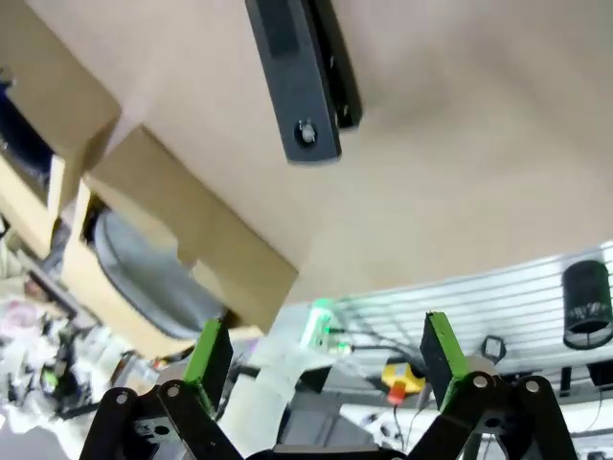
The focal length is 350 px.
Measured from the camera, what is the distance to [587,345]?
1.184ft

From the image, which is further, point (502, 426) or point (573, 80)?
point (573, 80)

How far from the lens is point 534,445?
66 millimetres

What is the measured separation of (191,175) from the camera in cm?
34.5

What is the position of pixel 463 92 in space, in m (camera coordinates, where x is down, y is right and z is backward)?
(-0.088, 0.096, -0.185)

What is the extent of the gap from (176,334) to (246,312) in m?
0.120

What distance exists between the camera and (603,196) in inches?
7.14

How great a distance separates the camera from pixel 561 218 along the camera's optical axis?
0.212 meters

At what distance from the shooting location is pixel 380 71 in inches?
7.80

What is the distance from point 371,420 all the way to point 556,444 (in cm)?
91.9

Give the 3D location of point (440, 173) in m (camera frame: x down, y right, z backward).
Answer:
(-0.046, 0.096, -0.236)

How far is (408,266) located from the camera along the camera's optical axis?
1.054ft

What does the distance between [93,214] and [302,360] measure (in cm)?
48.9

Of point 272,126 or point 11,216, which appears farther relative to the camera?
point 11,216

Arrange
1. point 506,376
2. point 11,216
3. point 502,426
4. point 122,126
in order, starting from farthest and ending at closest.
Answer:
1. point 506,376
2. point 11,216
3. point 122,126
4. point 502,426

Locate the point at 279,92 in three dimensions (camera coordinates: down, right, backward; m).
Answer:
(-0.078, -0.014, -0.176)

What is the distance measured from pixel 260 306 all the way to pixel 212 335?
23.3 centimetres

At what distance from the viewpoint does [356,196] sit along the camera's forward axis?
285 millimetres

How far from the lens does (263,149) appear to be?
286mm

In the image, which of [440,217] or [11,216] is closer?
[440,217]

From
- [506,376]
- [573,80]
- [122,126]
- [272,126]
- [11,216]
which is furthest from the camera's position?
[506,376]

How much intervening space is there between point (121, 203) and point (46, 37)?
0.217 m

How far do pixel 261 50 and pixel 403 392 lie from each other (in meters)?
0.774
